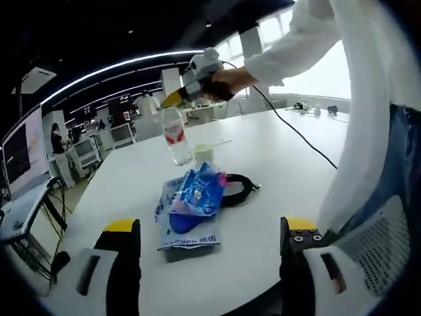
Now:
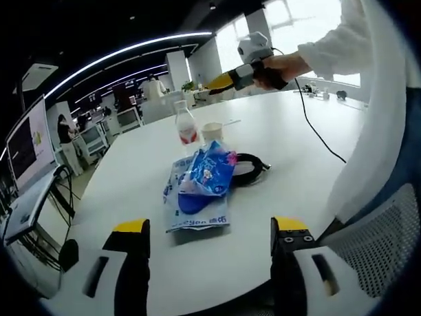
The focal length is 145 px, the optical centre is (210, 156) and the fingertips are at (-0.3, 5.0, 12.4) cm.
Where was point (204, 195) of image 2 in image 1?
[194, 216]
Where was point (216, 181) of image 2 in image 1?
[206, 202]
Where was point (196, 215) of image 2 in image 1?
[187, 235]
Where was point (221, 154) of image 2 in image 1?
[212, 175]
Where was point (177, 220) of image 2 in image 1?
[169, 239]
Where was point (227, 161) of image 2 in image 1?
[217, 182]
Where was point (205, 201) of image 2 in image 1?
[195, 221]
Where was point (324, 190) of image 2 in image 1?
[312, 207]
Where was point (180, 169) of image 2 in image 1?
[171, 188]
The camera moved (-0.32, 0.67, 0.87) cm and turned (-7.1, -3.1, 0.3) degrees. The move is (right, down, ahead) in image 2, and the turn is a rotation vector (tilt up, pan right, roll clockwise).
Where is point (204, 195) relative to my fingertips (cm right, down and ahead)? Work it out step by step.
In image 1: (194, 216)
Lens distortion: small
Without the rotation = (194, 216) rotated by (7.1, 3.1, -0.3) degrees = (203, 196)
Disparity in x = 203 - 204 = -1 px, too small to triangulate
Depth ≈ 26.7 cm
Right of the camera ≈ -1.2 cm
Down from the camera ≈ 7.5 cm
Offset = (right, down, depth) - fingertips = (-1.2, 7.5, 26.7) - (-0.3, 5.0, 12.4) = (-0.9, 2.5, 14.3) cm
If I closed now, would that point be between the fingertips? no
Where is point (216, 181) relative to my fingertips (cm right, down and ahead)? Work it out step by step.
In image 1: (206, 202)
Lens distortion: small
Without the rotation = (206, 202) rotated by (7.1, 3.1, -0.3) degrees = (214, 183)
Disparity in x = 214 - 216 = -2 px, too small to triangulate
Depth ≈ 28.5 cm
Right of the camera = (x - centre x) * depth / focal length = (216 - 210) * 28.5 / 145 = 1.2 cm
Down from the camera = (y - centre y) * depth / focal length = (181 - 156) * 28.5 / 145 = 4.9 cm
Offset = (right, down, depth) - fingertips = (1.2, 4.9, 28.5) - (-0.3, 5.0, 12.4) = (1.5, -0.1, 16.1) cm
If I closed now, would that point be between the fingertips? no
